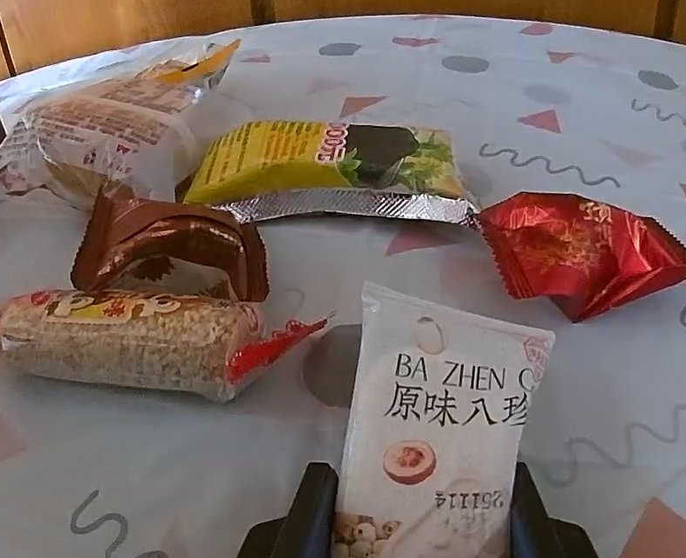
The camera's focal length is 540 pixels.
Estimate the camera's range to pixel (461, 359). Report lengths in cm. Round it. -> 11 cm.
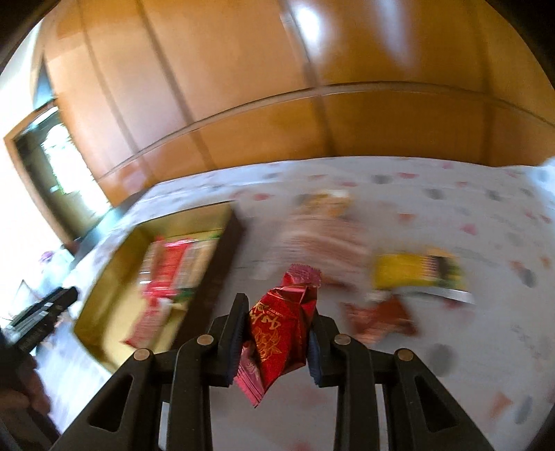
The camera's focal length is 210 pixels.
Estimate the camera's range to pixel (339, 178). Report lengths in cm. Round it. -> 36 cm.
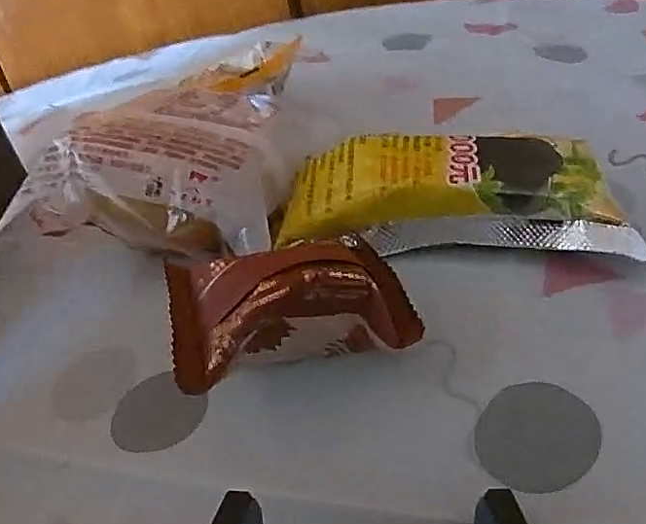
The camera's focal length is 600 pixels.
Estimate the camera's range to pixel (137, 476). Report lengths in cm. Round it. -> 14 cm.
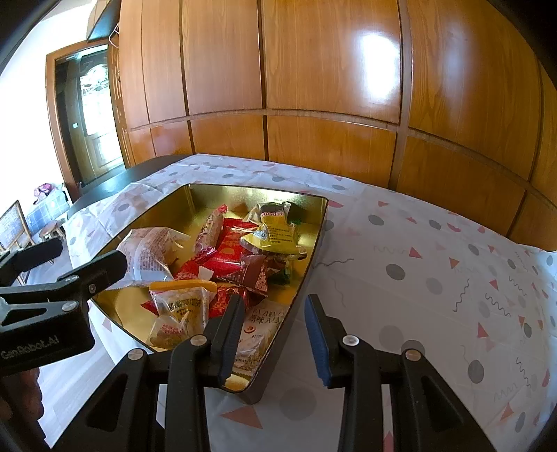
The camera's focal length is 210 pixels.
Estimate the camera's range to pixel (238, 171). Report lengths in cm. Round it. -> 54 cm.
